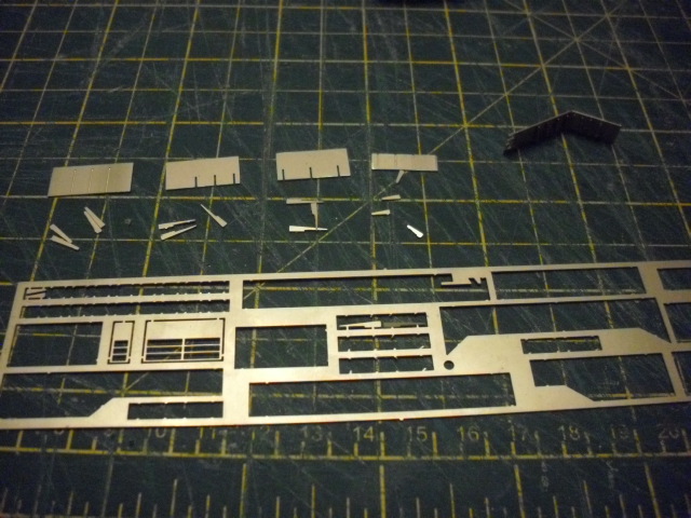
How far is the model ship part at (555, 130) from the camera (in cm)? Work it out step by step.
Endpoints: (509, 137), (620, 127)
Real size: about 2.8 cm
Size in pixels = sqrt((620 - 509)^2 + (137 - 127)^2) = 111 px
Focal length: about 760 px
Depth = focal length * real size / size in pixels = 760 * 2.8 / 111 = 19.2 cm
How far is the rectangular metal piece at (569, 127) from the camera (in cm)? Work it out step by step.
Endpoints: (507, 140), (620, 129)
Real size: about 2.9 cm
Size in pixels = sqrt((620 - 507)^2 + (140 - 129)^2) = 114 px
Depth = focal length * real size / size in pixels = 760 * 2.9 / 114 = 19.3 cm
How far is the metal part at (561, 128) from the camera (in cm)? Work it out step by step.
Endpoints: (509, 137), (620, 127)
Real size: about 2.8 cm
Size in pixels = sqrt((620 - 509)^2 + (137 - 127)^2) = 111 px
Depth = focal length * real size / size in pixels = 760 * 2.8 / 111 = 19.2 cm
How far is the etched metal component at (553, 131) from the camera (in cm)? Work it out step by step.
Endpoints: (508, 138), (620, 128)
Real size: about 2.9 cm
Size in pixels = sqrt((620 - 508)^2 + (138 - 128)^2) = 112 px
Depth = focal length * real size / size in pixels = 760 * 2.9 / 112 = 19.7 cm
